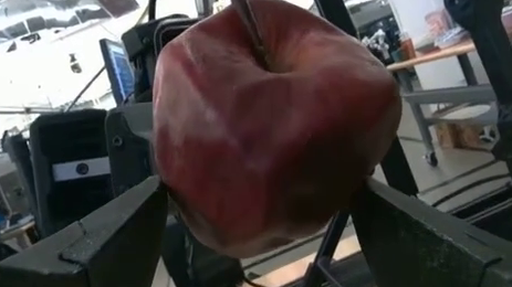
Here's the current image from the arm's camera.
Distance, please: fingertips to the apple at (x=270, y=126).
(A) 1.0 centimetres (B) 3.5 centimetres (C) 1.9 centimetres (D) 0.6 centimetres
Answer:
B
